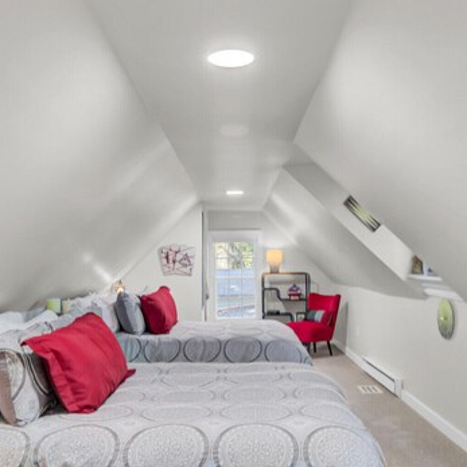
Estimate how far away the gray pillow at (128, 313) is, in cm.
450.8
